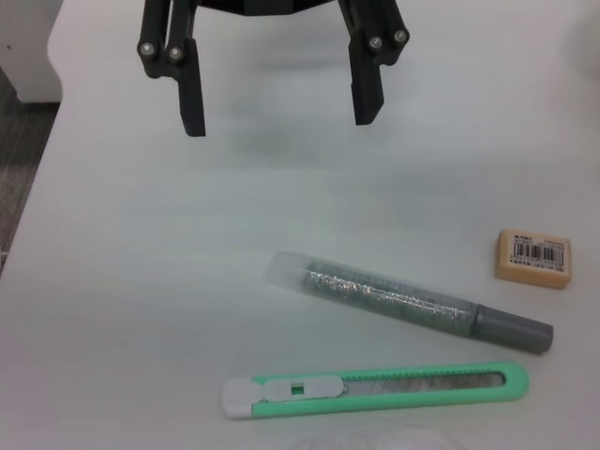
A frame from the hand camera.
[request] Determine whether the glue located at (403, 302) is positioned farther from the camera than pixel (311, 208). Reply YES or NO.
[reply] NO
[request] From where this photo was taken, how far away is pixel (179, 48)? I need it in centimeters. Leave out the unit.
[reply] 21.7
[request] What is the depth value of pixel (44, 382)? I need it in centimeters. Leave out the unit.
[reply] 25.5
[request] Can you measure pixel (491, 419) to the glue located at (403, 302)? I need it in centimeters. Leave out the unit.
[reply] 6.0
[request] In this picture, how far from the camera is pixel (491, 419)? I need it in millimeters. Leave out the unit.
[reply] 238
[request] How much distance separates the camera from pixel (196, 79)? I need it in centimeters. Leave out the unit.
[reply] 22.7
